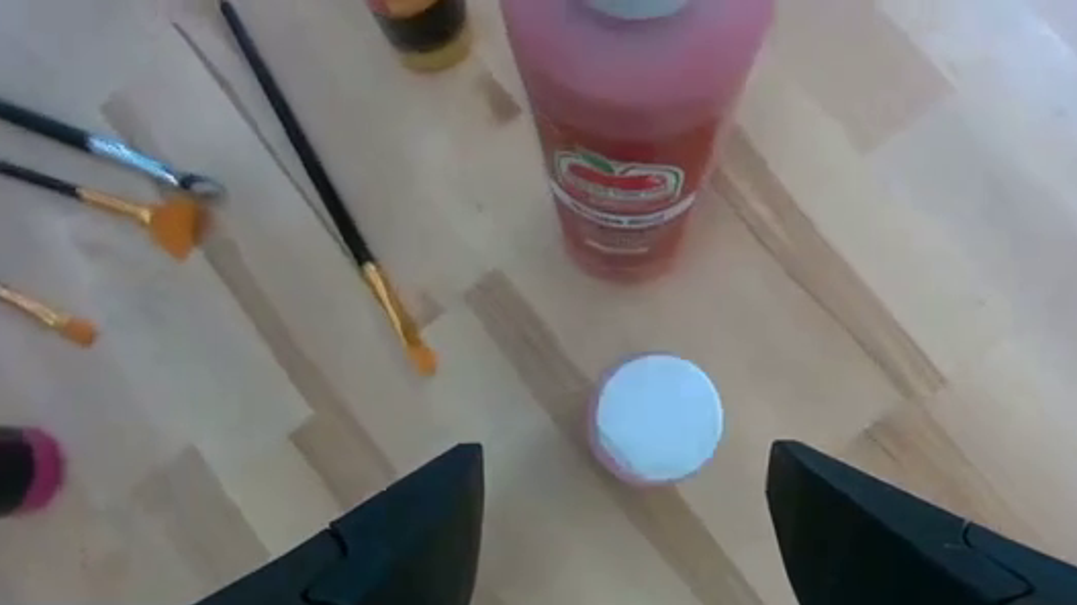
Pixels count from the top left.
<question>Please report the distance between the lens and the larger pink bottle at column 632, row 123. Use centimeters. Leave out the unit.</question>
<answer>12.2</answer>
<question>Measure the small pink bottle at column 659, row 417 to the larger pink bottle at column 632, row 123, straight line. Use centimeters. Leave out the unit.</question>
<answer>5.9</answer>
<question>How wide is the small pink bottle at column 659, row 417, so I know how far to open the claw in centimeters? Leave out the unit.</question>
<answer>2.8</answer>
